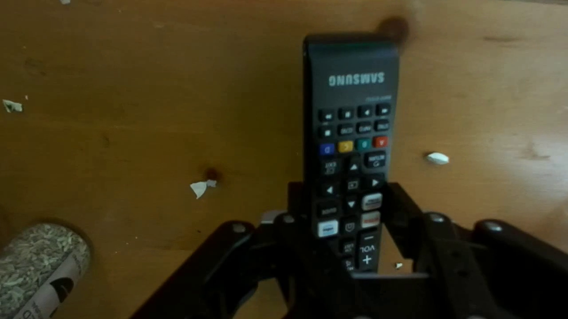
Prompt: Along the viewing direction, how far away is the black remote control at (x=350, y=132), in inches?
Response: Approximately 5.5in

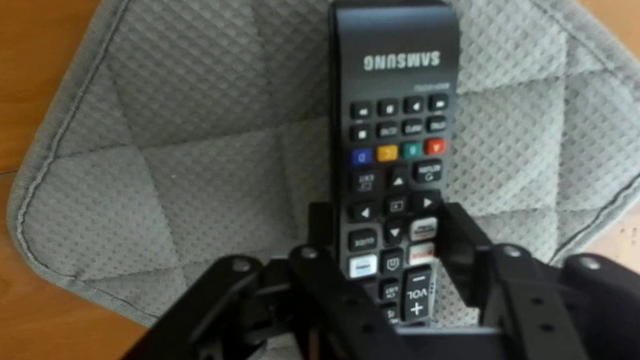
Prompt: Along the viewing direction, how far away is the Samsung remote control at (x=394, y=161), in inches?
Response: Approximately 6.0in

